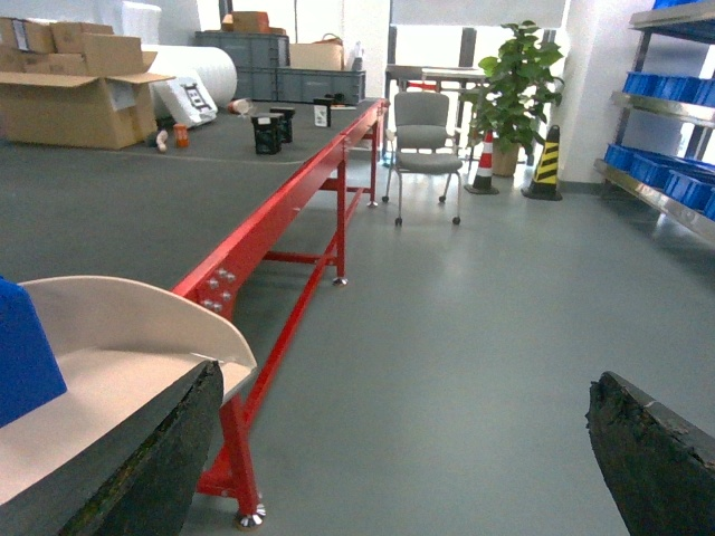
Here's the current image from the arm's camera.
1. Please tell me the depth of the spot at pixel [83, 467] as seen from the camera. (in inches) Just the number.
2.6
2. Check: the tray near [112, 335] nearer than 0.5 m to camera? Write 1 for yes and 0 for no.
1
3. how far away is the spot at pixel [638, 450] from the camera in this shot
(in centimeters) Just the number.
8.2
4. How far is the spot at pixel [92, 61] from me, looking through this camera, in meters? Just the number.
1.511
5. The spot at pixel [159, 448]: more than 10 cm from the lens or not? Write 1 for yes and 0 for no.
0
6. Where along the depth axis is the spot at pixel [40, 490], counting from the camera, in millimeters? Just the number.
61
